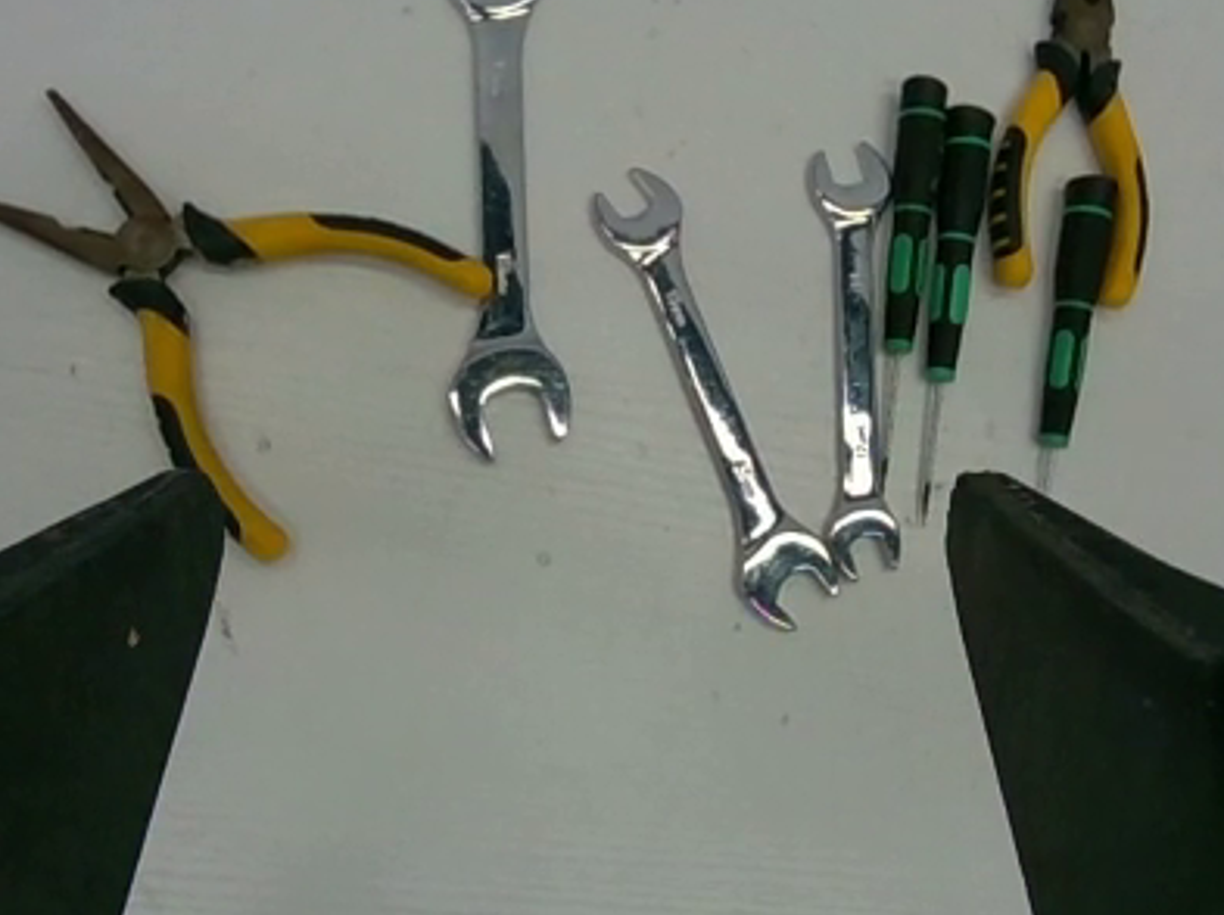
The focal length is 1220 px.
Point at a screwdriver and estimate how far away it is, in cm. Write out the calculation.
Pixel: (970, 129)
Edges: (920, 521), (972, 107)
Size in pixels = √((972 − 920)² + (521 − 107)²) = 417 px
True size ≈ 14.5 cm
Depth = focal length × true size / size in pixels = 1220 × 14.5 / 417 = 42.4 cm
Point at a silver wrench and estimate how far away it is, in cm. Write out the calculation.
Pixel: (777, 549)
Edges: (633, 216), (788, 577)
Size in pixels = √((788 − 633)² + (577 − 216)²) = 393 px
True size ≈ 12.7 cm
Depth = focal length × true size / size in pixels = 1220 × 12.7 / 393 = 39.4 cm
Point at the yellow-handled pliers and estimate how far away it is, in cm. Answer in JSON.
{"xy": [154, 241], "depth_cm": 36.3}
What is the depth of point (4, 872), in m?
0.100
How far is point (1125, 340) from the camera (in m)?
0.431
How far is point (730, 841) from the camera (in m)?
0.368
